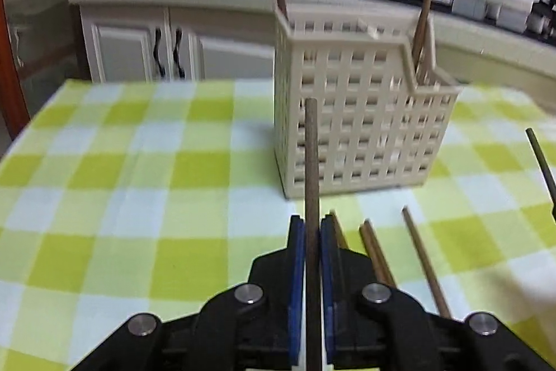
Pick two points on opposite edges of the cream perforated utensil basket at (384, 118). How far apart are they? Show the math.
Real size ≈ 16.1 cm
Edges: (366, 12), (366, 189)
Size in pixels = 189 - 12 = 177 px
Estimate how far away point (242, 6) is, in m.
0.65
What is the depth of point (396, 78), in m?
0.25
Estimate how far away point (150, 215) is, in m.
0.27
